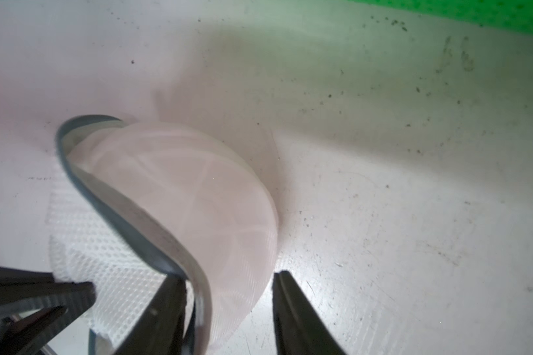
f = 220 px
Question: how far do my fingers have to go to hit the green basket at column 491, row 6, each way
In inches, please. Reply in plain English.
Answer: Seen from the gripper's frame, the fingertips reach the green basket at column 491, row 6 by moving 5.5 inches right, 4.1 inches up and 3.2 inches forward.

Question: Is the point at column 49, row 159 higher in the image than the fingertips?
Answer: Yes.

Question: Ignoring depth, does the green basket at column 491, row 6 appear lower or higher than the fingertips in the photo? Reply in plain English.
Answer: In the photo, the green basket at column 491, row 6 appears higher than the fingertips.

